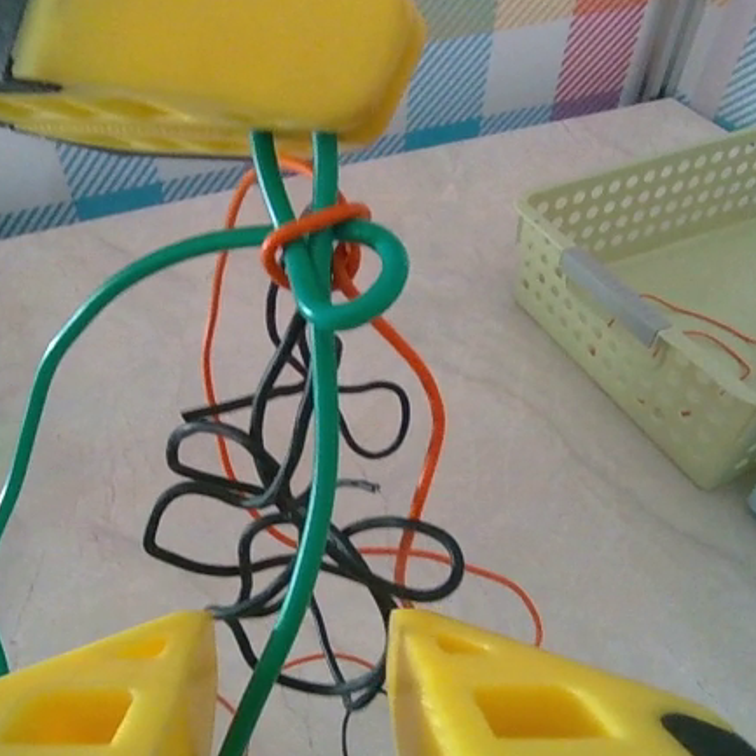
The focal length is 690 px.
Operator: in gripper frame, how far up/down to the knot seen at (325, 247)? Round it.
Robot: up by 5 centimeters
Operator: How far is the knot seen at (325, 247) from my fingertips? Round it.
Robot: 5 centimeters
